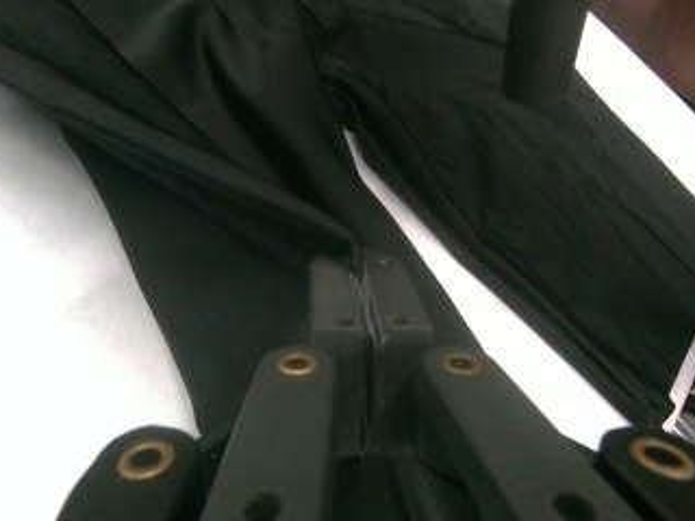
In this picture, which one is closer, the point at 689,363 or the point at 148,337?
the point at 148,337

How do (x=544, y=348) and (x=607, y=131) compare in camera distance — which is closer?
(x=544, y=348)

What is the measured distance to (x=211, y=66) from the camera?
17.6 cm

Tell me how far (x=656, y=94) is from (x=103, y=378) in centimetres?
40.4

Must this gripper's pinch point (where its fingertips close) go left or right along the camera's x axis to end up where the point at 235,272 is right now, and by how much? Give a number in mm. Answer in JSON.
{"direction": "left", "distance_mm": 34}

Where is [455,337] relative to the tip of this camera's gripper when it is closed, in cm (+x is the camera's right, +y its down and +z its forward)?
(3.8, 2.0, 5.5)

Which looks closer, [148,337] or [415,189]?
[148,337]

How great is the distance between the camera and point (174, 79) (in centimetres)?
16.8

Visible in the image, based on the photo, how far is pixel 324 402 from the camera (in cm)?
6.4

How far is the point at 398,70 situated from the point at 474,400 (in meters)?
0.218

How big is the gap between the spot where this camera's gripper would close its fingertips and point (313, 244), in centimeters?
3.2

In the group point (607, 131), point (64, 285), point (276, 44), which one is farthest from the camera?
point (607, 131)

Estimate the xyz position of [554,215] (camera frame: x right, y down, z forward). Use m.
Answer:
(0.104, -0.022, 0.247)

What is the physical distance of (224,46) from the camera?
0.586ft

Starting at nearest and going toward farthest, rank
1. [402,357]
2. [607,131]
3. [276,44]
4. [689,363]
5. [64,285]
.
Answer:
1. [402,357]
2. [64,285]
3. [276,44]
4. [689,363]
5. [607,131]

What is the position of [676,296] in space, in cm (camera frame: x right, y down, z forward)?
(17.1, 1.9, 26.0)

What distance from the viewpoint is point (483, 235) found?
8.55 inches

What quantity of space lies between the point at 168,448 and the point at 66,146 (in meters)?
0.128

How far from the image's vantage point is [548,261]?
0.748 feet

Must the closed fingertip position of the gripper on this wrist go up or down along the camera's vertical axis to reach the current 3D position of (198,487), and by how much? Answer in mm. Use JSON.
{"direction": "down", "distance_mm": 20}

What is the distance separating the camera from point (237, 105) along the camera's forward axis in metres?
0.173

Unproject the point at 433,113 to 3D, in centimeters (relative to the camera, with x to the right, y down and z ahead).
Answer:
(4.3, -7.4, 24.3)

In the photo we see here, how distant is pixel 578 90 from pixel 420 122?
0.146m

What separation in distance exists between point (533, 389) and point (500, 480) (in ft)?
0.509

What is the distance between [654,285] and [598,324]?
0.188 ft

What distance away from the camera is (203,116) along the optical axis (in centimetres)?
16.7

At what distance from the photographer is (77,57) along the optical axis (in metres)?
0.152
